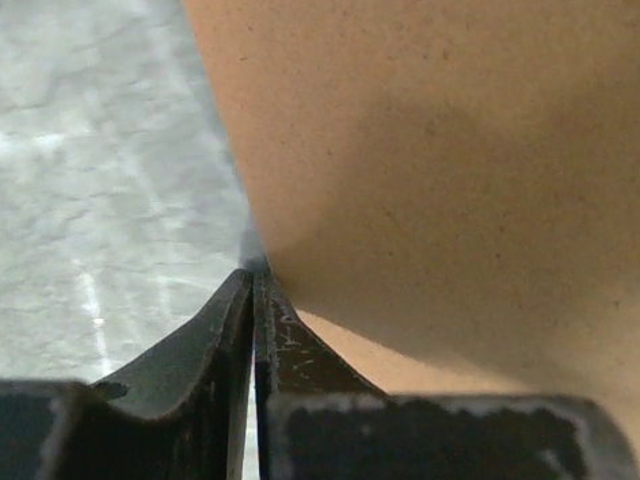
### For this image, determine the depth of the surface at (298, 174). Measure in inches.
About 5.0 in

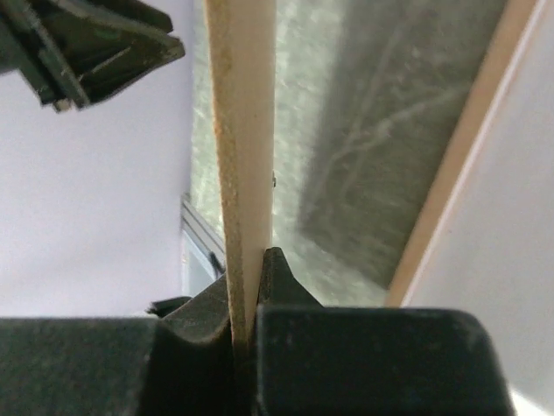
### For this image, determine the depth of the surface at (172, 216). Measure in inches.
About 28.7 in

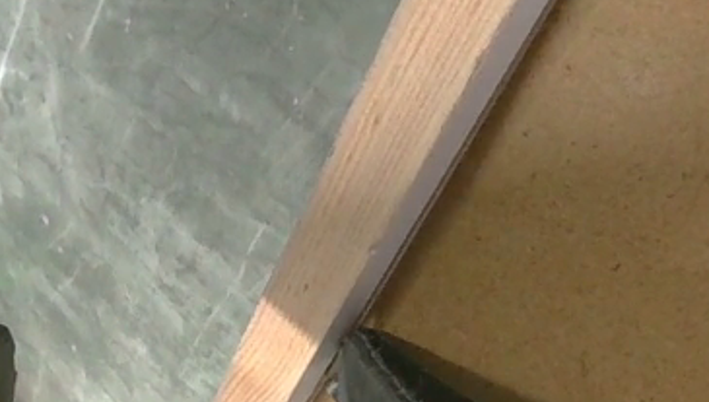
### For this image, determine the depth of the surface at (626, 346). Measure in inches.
About 4.6 in

